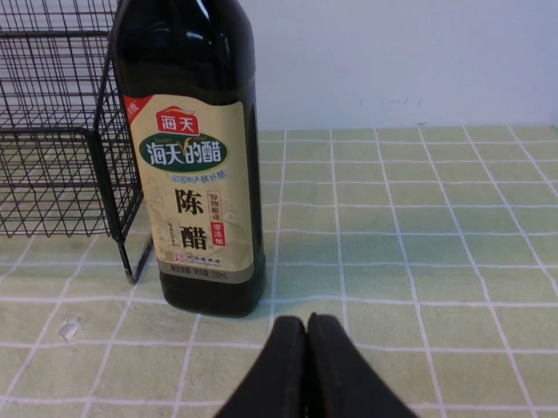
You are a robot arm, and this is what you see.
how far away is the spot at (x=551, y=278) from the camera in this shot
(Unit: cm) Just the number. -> 38.1
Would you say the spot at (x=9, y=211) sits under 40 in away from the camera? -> yes
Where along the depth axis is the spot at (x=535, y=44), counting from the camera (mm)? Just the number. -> 544
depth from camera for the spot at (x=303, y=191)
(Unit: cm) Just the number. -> 49.1
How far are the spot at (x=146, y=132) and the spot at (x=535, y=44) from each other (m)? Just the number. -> 0.448
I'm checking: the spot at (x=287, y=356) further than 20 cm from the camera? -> no
